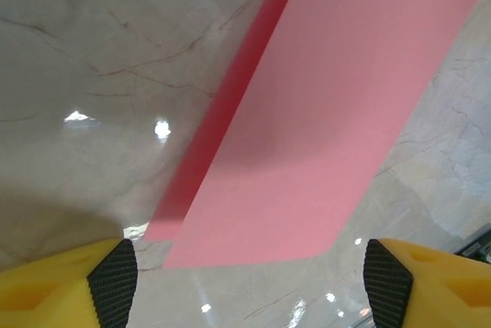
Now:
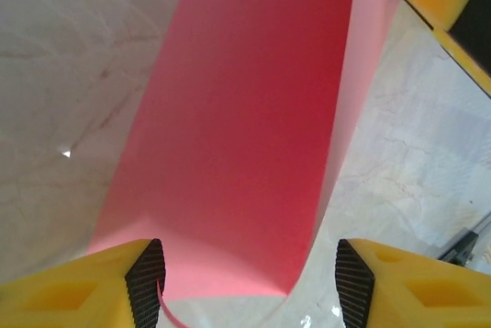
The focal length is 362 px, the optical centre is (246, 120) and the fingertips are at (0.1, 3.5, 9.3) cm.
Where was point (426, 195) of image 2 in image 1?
[470, 179]
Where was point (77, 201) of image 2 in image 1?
[182, 107]
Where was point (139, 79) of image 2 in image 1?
out of view
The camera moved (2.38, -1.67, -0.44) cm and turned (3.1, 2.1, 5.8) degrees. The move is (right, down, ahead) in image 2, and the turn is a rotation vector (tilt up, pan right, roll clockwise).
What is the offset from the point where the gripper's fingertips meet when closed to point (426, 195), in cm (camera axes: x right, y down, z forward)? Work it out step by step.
In image 1: (470, 179)
Lens distortion: small
With the camera's turn undone = (470, 179) rotated by (-3.1, -2.1, -5.8) degrees = (460, 176)
Disparity in x = 460 - 426 = 34 px
Pixels from centre = 460 - 246 = 214 px
Depth = (focal length × move right - pixels from centre × move ahead) / disparity = (362 × 2.38 - 214 × (-0.44)) / 34 = (861.56 - (-94.16)) / 34 = 955.72 / 34 = 28.1 cm
Right of the camera = (x - centre x) × depth / focal length = (426 - 246) × 28.1 / 362 = 14.0 cm
Down from the camera = (y - centre y) × depth / focal length = (195 - 120) × 28.1 / 362 = 5.8 cm
Offset = (right, down, depth) - fingertips = (14.0, 5.8, 28.1) - (0.1, 3.5, 9.3) = (13.9, 2.3, 18.8) cm
Between the fingers? no
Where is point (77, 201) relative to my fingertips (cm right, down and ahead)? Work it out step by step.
In image 1: (182, 107)
Lens distortion: small
With the camera's turn undone = (182, 107) rotated by (-3.1, -2.1, -5.8) degrees = (168, 134)
Disparity in x = 168 - 77 = 91 px
Pixels from centre = 168 - 246 = -78 px
Depth = (focal length × move right - pixels from centre × move ahead) / disparity = (362 × 2.38 - (-78) × (-0.44)) / 91 = (861.56 - 34.32) / 91 = 827.24 / 91 = 9.1 cm
Right of the camera = (x - centre x) × depth / focal length = (77 - 246) × 9.1 / 362 = -4.2 cm
Down from the camera = (y - centre y) × depth / focal length = (201 - 120) × 9.1 / 362 = 2.0 cm
Offset = (right, down, depth) - fingertips = (-4.2, 2.0, 9.1) - (0.1, 3.5, 9.3) = (-4.3, -1.5, -0.2) cm
Between the fingers? maybe
